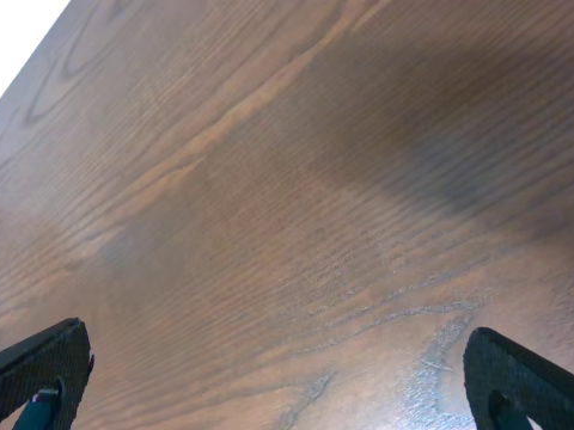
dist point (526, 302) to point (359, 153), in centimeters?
The estimated distance from point (359, 153) to point (526, 302) is 11.5 centimeters.
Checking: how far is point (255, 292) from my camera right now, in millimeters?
The depth of point (255, 292) is 258 millimeters.
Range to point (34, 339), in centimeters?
Seen from the camera, point (34, 339) lies at a depth of 7.6 centimeters.
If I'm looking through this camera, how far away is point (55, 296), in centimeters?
Point (55, 296) appears at a camera distance of 38.9 centimeters.
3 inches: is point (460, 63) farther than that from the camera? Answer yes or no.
yes
